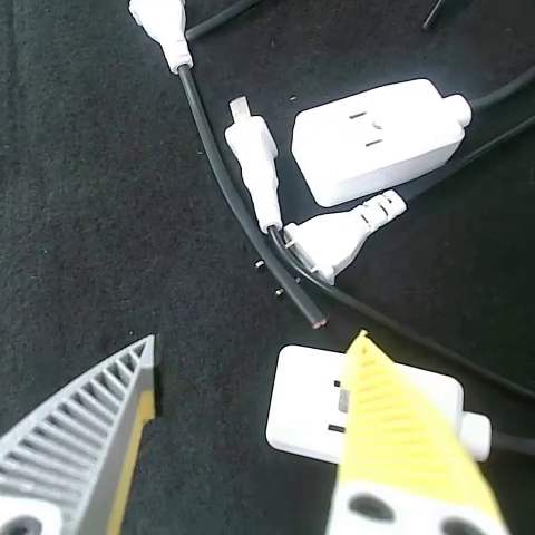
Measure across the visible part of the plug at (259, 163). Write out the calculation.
True size ≈ 1.3 cm
Edge pixels: (242, 170), (275, 157)
Size in pixels = √((275 - 242)² + (170 - 157)²) = 35 px
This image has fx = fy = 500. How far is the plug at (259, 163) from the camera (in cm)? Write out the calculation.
Depth = focal length × true size / size in pixels = 500 × 1.3 / 35 = 18.6 cm
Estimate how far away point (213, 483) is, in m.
0.152
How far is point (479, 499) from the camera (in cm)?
7.4
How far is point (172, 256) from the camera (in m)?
0.180
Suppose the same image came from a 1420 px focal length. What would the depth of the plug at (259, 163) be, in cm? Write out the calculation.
Depth = focal length × true size / size in pixels = 1420 × 1.3 / 35 = 52.7 cm
